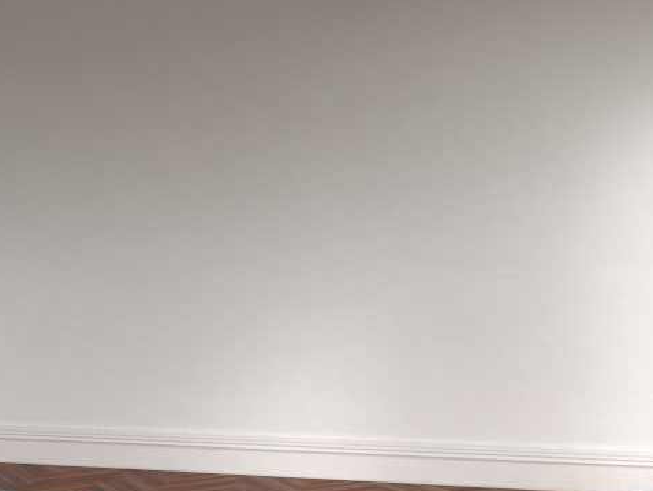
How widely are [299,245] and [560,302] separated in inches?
59.5

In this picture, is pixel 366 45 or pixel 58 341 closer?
pixel 366 45

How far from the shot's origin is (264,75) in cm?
717

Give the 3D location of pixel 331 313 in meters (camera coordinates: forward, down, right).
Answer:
(7.10, 0.40, 0.03)

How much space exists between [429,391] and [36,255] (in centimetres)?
262

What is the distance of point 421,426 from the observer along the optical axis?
6.98 metres

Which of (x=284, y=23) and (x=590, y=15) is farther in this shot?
(x=284, y=23)

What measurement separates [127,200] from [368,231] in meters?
1.51

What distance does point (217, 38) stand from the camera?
7236 mm

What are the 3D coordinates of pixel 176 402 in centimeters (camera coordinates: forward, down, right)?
(736, 96, -92)

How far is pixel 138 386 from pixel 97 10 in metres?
2.30

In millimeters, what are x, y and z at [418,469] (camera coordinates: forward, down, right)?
(6971, 1290, 534)

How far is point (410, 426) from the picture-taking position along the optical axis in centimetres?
700

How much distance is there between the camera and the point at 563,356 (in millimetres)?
6772

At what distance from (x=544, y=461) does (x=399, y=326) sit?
1.10 meters

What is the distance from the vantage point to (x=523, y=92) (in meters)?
6.80

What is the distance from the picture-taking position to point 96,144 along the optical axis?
24.5ft

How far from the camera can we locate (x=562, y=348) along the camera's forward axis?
6773 millimetres

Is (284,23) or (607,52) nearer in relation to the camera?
(607,52)

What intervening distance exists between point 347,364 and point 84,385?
172 centimetres

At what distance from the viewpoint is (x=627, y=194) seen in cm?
667
